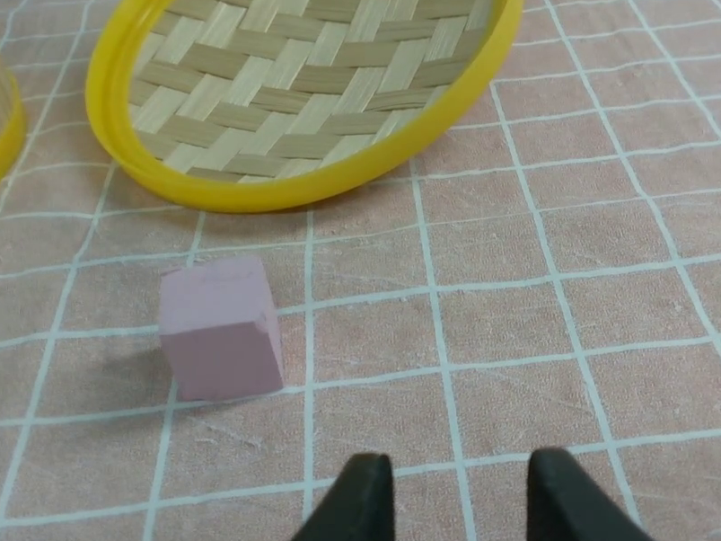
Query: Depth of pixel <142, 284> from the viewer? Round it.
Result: 0.34 meters.
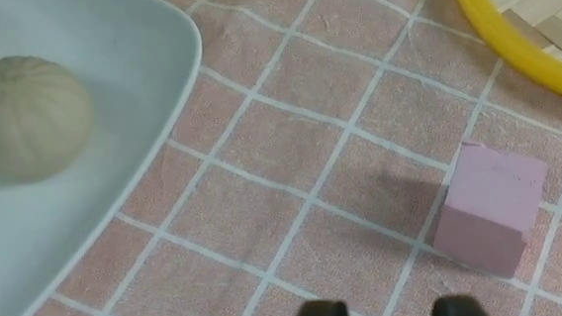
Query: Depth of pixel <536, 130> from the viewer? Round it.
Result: 0.40 meters.
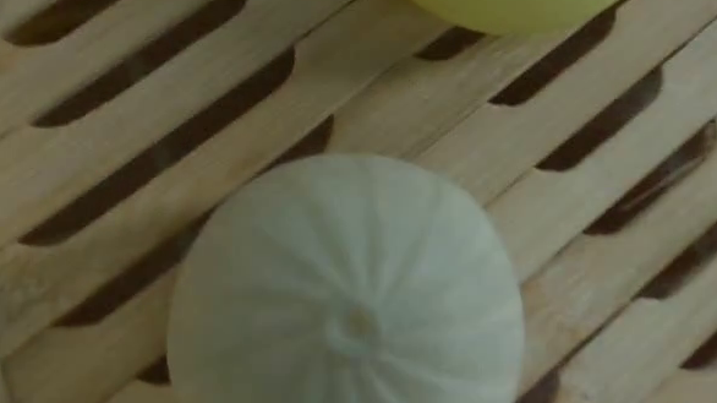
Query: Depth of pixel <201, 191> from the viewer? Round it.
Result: 0.18 meters.
